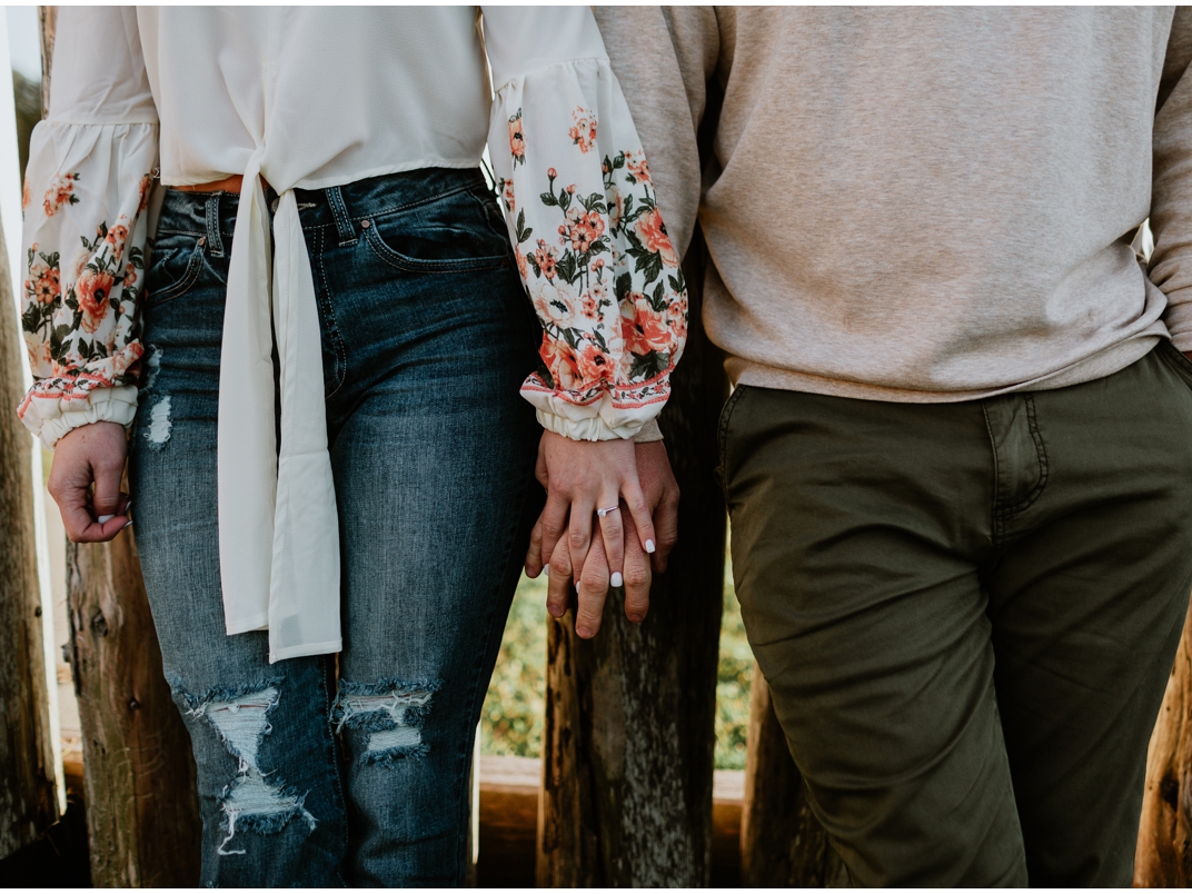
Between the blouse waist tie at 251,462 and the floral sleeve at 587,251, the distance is thirty-nine centimetres.
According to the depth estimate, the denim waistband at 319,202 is one hundred five centimetres from the camera.
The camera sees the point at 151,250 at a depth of one hundred twelve centimetres.
